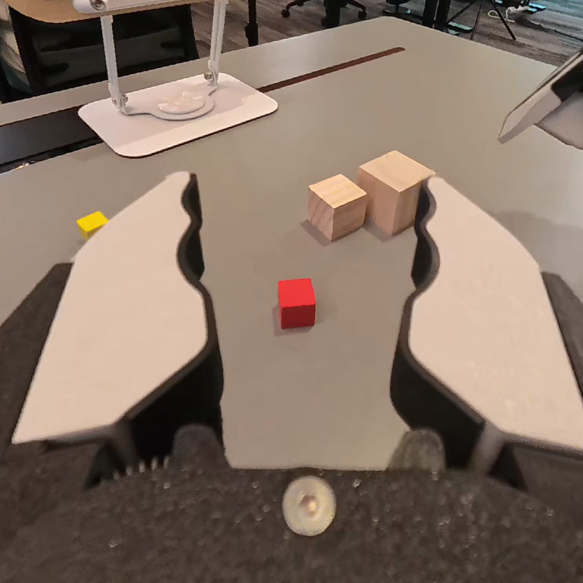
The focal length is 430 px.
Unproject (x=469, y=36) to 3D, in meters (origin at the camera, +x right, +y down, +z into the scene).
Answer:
(1.361, -1.947, 2.893)

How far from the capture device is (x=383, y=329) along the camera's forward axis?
328 mm

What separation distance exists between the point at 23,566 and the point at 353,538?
0.034 metres

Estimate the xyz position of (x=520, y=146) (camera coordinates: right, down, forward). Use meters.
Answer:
(0.287, -0.184, 0.499)

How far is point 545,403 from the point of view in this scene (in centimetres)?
6.8

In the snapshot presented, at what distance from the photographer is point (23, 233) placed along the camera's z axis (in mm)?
393

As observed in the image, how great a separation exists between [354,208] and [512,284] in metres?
0.300

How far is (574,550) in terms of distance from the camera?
5.1 cm

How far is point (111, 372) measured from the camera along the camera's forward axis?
7.3 centimetres

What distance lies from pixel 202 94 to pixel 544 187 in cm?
45.1

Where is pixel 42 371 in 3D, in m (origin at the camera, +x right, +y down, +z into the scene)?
(-0.038, 0.011, 0.073)

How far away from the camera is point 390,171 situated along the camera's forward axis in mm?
375

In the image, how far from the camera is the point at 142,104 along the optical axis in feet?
1.790

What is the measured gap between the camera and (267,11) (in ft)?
10.741

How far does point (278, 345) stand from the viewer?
12.56 inches
